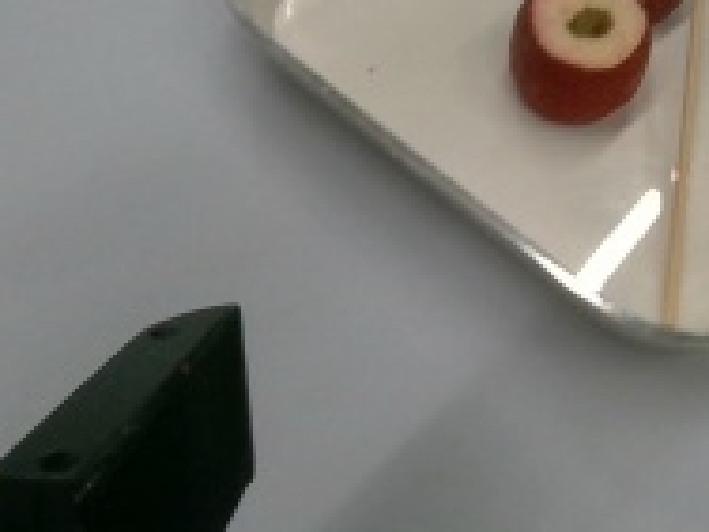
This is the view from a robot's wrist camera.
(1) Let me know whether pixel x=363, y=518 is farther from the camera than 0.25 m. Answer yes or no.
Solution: No.
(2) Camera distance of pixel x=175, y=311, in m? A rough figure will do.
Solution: 0.17 m, roughly.
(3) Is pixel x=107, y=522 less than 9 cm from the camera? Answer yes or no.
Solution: Yes.
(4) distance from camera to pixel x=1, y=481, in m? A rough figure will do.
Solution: I'd say 0.07 m.
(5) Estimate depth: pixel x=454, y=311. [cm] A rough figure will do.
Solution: Close to 16 cm.
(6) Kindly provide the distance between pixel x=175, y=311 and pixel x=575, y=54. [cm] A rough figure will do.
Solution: Straight line: 10 cm.
